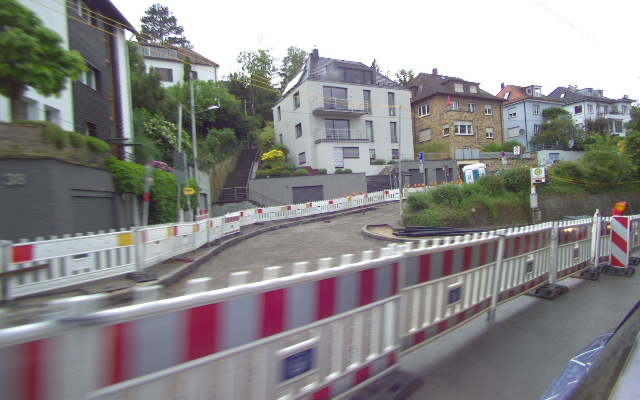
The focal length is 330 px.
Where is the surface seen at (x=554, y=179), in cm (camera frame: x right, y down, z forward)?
(1714, -118, 2373)

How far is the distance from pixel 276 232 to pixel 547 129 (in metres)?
46.1

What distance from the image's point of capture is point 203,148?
30843 millimetres

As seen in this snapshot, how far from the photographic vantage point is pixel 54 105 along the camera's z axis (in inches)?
473

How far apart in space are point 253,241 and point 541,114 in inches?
2002

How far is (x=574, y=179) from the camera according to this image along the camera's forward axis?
25096 millimetres

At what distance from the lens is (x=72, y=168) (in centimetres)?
802

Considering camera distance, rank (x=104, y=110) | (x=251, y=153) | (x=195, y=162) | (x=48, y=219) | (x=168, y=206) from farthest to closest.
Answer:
(x=251, y=153) > (x=195, y=162) > (x=104, y=110) > (x=168, y=206) > (x=48, y=219)

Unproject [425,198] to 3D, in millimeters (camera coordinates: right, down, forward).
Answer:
(5901, 130, 17844)

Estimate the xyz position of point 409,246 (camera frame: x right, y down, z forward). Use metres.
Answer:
(3.92, 2.03, 13.80)

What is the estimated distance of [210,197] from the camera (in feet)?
80.1

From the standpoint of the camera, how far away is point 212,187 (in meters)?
25.7

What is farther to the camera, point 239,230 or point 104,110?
point 239,230

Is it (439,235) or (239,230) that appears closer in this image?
(439,235)

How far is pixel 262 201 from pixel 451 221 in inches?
601

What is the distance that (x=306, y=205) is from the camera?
2475cm

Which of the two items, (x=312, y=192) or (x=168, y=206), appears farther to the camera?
(x=312, y=192)

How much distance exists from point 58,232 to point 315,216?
739 inches

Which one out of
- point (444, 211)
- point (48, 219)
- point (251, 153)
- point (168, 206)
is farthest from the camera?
point (251, 153)

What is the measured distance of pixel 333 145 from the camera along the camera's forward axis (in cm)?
3134

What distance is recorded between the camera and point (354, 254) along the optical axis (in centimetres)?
1205

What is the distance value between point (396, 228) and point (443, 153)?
73.5 ft

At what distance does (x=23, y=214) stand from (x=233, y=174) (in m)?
25.0
